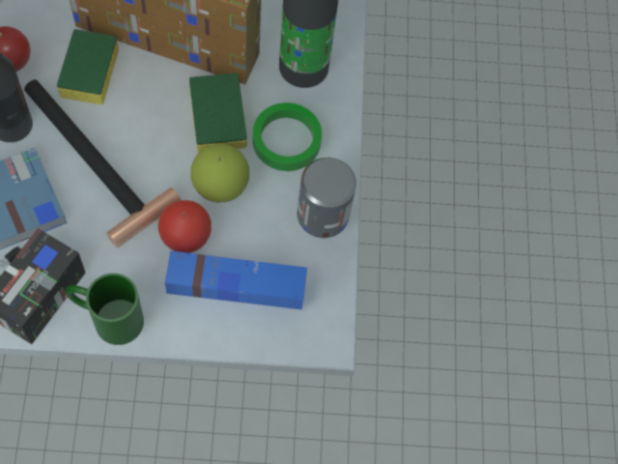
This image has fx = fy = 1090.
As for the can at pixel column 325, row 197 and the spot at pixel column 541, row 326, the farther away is the spot at pixel column 541, row 326.
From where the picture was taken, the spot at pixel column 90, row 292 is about 4.5 feet away.
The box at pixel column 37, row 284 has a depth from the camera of 4.6 feet.
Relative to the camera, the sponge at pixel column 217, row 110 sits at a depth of 5.1 feet.
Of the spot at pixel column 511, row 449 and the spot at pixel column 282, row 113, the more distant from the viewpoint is the spot at pixel column 511, row 449.
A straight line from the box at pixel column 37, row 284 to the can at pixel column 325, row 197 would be 1.3 feet long.
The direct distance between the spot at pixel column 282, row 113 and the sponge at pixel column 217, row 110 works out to 0.3 feet.
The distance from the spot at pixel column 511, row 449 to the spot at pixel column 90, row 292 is 3.9 feet.
